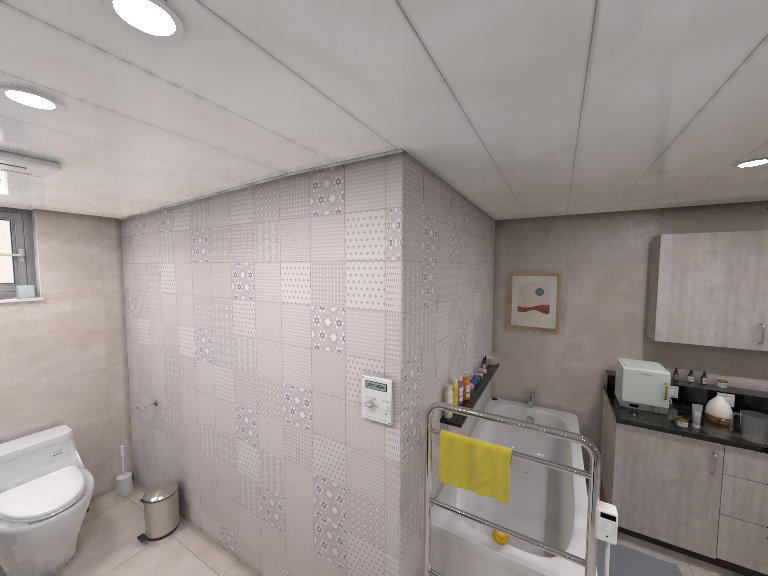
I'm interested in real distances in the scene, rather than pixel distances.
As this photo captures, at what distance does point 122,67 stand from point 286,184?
0.80 metres

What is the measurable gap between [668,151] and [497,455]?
1.36 m

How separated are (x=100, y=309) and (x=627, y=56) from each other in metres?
3.28

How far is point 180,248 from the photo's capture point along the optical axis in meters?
2.01

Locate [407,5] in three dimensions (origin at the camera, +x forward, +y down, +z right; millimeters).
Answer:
(534, -497, 41)

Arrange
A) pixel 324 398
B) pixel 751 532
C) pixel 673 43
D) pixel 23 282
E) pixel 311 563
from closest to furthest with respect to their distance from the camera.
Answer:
pixel 673 43 < pixel 324 398 < pixel 311 563 < pixel 751 532 < pixel 23 282

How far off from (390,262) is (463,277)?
0.90m

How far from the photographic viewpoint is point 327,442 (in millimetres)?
1454

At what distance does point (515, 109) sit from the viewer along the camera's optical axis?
0.88 m

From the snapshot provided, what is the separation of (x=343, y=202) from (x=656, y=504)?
263.3 centimetres

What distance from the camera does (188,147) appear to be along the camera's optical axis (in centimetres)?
115.9

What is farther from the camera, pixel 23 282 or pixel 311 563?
pixel 23 282

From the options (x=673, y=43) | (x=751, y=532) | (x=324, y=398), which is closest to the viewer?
(x=673, y=43)

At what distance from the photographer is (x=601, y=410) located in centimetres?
254.2

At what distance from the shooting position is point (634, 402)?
6.788 feet

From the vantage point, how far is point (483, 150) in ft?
3.90

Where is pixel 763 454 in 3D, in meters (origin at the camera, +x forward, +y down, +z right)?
(1.668, 0.915, 2.085)

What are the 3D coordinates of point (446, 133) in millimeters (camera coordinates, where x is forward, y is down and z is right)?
(1039, -529, 214)

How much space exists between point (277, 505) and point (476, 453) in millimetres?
1182

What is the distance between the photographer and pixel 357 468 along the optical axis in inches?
53.99

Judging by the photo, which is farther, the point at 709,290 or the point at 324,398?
the point at 709,290

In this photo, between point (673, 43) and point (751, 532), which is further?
point (751, 532)

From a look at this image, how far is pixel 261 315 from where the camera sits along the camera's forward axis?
1644 mm
